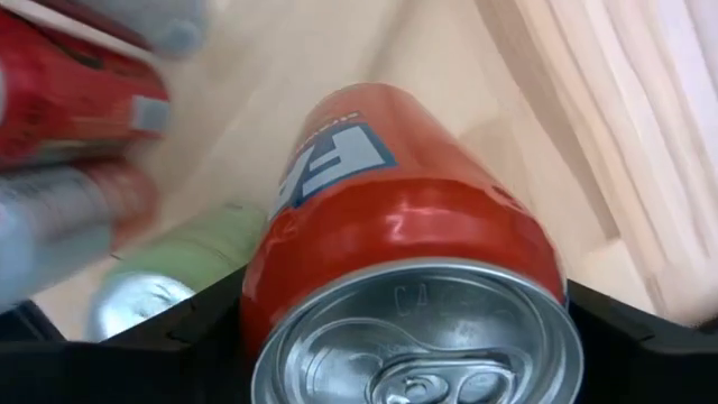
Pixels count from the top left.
Of the surface at x=241, y=43 and the surface at x=401, y=255, the one in front from the camera's view is the surface at x=401, y=255.
The 3D distance between the surface at x=156, y=232 and the surface at x=572, y=111 comes to 33.8cm.
Measured from the camera, the surface at x=710, y=346 is 5.4cm away.
Relative to the camera, the surface at x=28, y=168 sits at a depth of 15.9cm.
The distance between the camera and the surface at x=572, y=111 comes out to 29.8cm.
Along the camera's viewing axis, the surface at x=156, y=232 is 25.8cm out.
From the lens, the surface at x=485, y=305 is about 6.5cm away.
